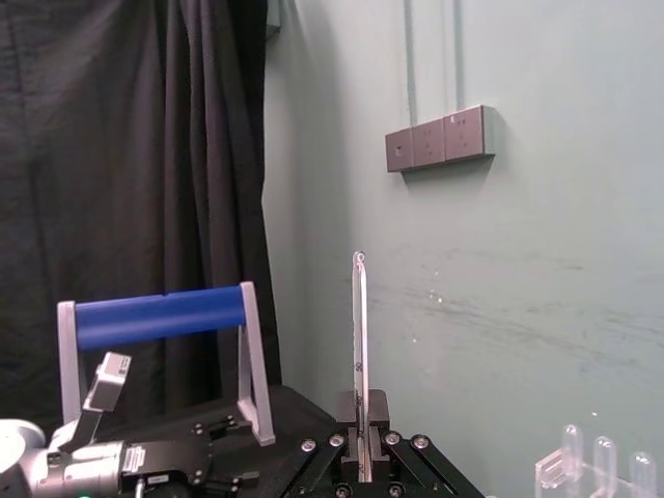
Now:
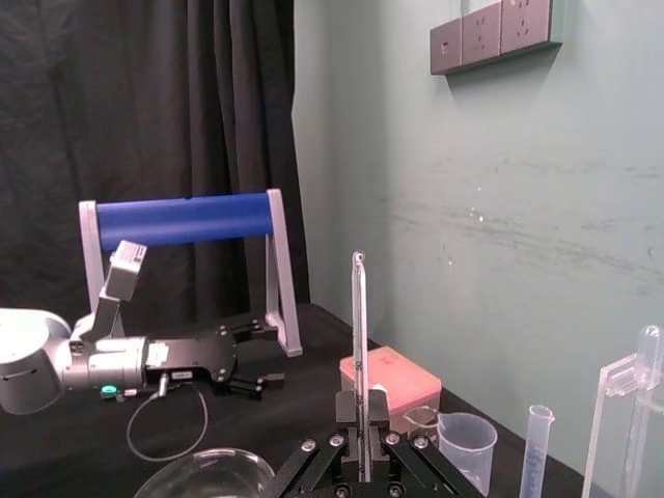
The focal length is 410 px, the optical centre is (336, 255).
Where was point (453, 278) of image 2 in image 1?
[418, 356]
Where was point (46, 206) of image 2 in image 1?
[11, 293]
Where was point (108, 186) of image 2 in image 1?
[78, 270]
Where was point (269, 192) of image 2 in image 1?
[242, 285]
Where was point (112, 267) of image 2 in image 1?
[99, 380]
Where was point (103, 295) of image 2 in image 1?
[87, 406]
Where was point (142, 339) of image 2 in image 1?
[119, 444]
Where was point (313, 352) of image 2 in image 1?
[286, 440]
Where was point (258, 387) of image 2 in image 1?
[234, 487]
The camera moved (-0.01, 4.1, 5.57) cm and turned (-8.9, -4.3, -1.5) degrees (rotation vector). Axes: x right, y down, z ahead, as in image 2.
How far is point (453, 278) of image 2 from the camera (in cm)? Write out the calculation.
Match in image 1: (418, 356)
Lens distortion: small
Corrected for the turn = (418, 356) rotated by (8.9, 4.3, 1.5) degrees = (446, 294)
Shift in y = 294 - 278 = 16 px
Pixels from centre = 294 - 255 = 39 px
Depth = (focal length * move down - pixels from centre * move ahead) / shift = (410 * 4.1 - 39 * 5.57) / 16 = (1681 - 217.23) / 16 = 1463.77 / 16 = 91.5 cm
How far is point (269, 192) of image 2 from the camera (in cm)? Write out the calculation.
Match in image 1: (242, 285)
Lens distortion: small
Corrected for the turn = (242, 285) rotated by (8.9, 4.3, 1.5) degrees = (274, 219)
Shift in y = 219 - 192 = 27 px
Pixels from centre = 219 - 255 = -36 px
Depth = (focal length * move down - pixels from centre * move ahead) / shift = (410 * 4.1 - (-36) * 5.57) / 27 = (1681 - (-200.52)) / 27 = 1881.52 / 27 = 69.7 cm
